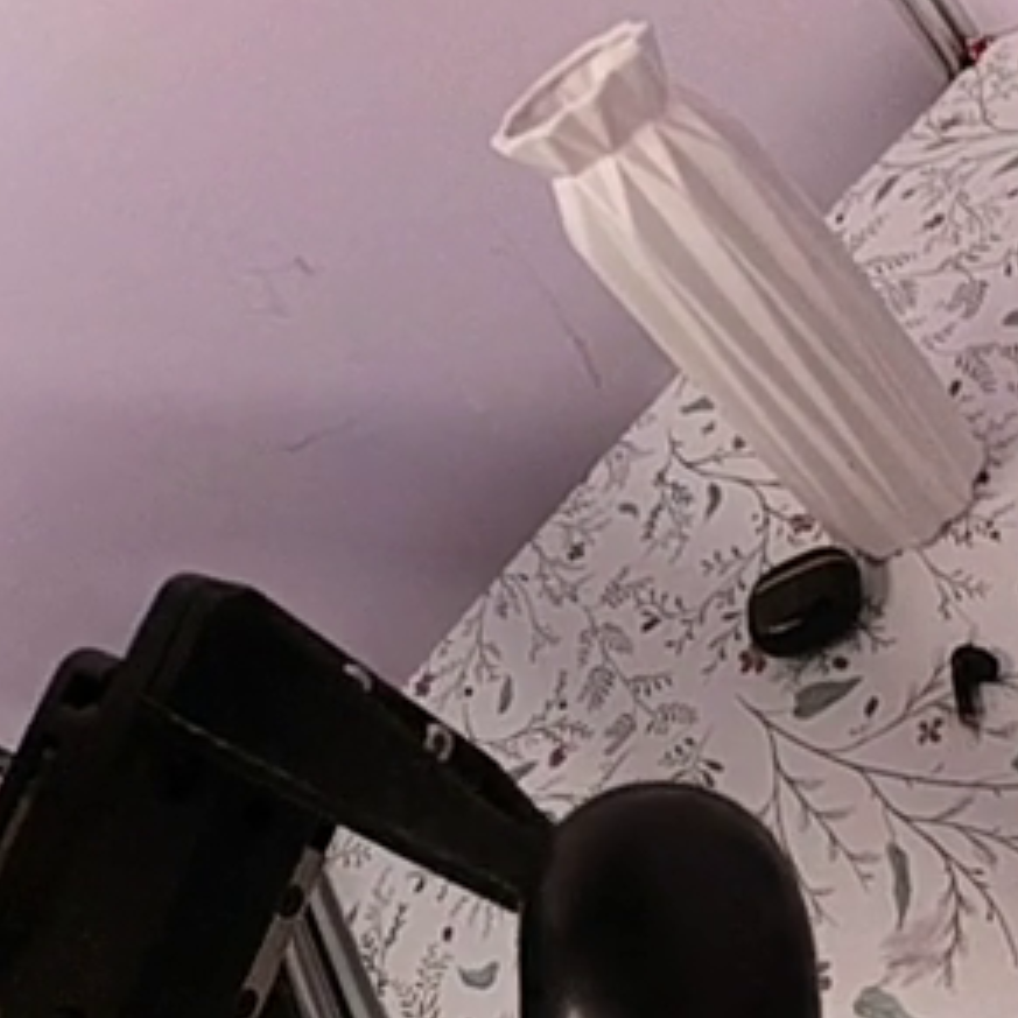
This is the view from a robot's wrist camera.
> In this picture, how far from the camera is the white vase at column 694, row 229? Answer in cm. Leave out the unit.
39.4
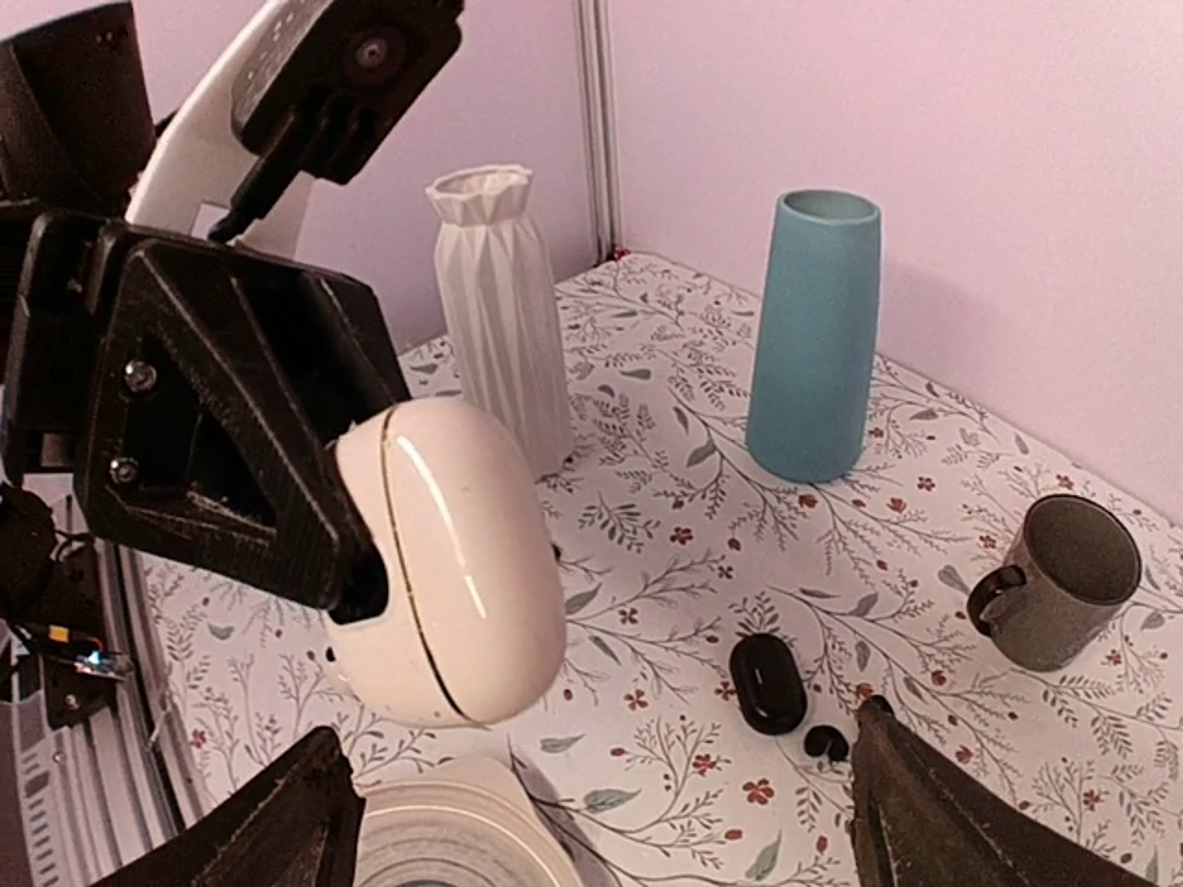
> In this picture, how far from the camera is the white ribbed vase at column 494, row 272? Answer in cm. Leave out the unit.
39.4
